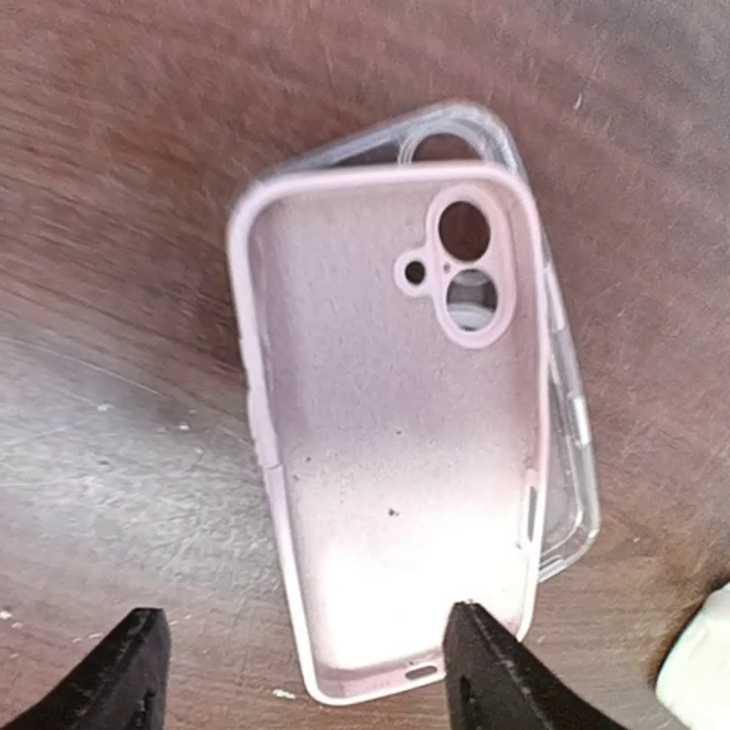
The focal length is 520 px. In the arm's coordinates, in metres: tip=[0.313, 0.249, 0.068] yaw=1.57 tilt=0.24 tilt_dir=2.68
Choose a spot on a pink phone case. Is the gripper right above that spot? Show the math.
Pink phone case: pixel (403, 441)
Where the gripper would land: (290, 553)
Error right in the image ≈ 0.031 m
Error up in the image ≈ 0.025 m
Image right, in the arm's axes = (cos(yaw), sin(yaw)) = (cos(1.57), sin(1.57)) = (0.001, 1.000)
Image up, in the arm's axes = (-sin(yaw), cos(yaw)) = (-1.000, 0.001)
Move = error right × image right + error up × image up = 0.031 × (0.001, 1.000) + 0.025 × (-1.000, 0.001) = (-0.025, 0.031) m
Goal = tip + move = (0.313, 0.249) + (-0.025, 0.031) = (0.288, 0.280) m
Length of the move = √((-0.025)² + 0.031²) = 0.040 m
Lined up (within 0.02 m)? 0.040 ≥ 0.02, so no
